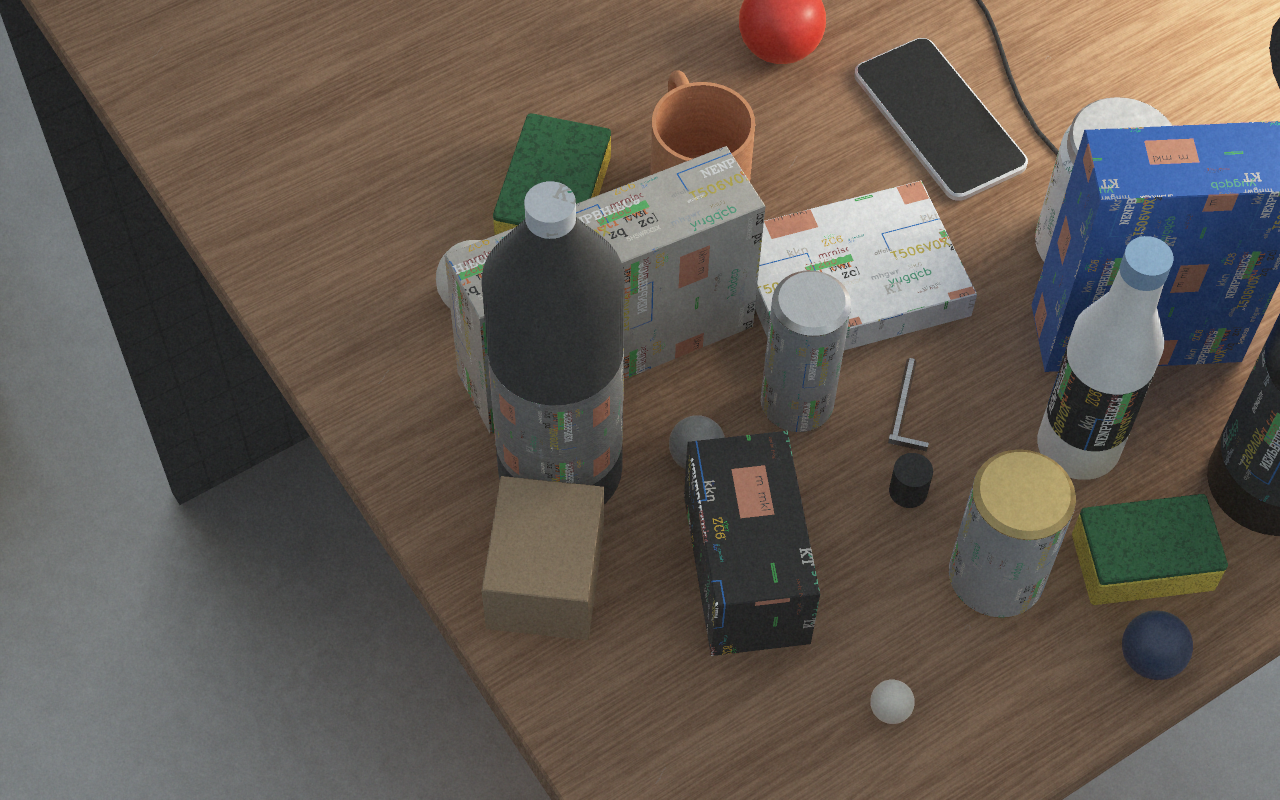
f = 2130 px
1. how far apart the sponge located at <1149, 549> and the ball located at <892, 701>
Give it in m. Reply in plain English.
The ball located at <892, 701> lies at a distance from the sponge located at <1149, 549> of about 0.21 m.
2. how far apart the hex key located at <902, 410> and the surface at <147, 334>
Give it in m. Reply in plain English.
The surface at <147, 334> lies at a distance from the hex key located at <902, 410> of about 1.03 m.
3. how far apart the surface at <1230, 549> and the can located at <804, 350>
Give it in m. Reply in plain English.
The can located at <804, 350> lies at a distance from the surface at <1230, 549> of about 0.33 m.
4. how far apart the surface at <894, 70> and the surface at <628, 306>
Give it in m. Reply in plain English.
The surface at <628, 306> lies at a distance from the surface at <894, 70> of about 0.37 m.
